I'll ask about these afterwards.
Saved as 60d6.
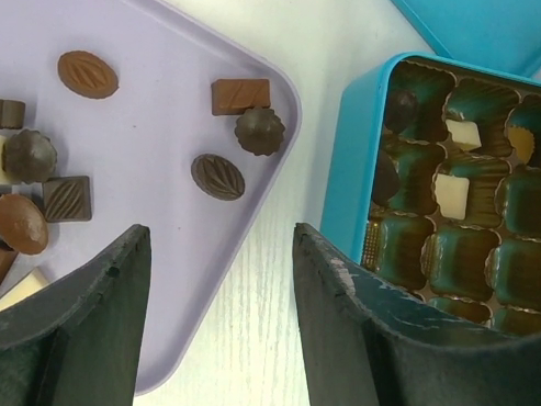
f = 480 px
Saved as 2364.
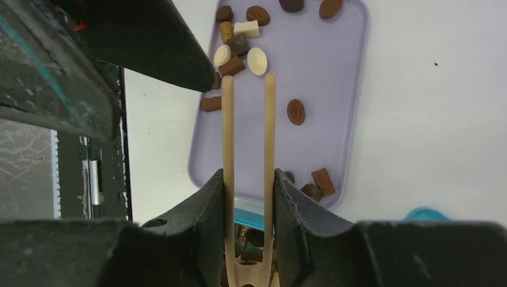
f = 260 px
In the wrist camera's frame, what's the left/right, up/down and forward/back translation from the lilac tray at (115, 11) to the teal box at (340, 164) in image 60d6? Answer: Right 14.0 centimetres, down 9.4 centimetres, forward 0.4 centimetres.
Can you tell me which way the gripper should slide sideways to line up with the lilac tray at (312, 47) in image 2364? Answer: Right.
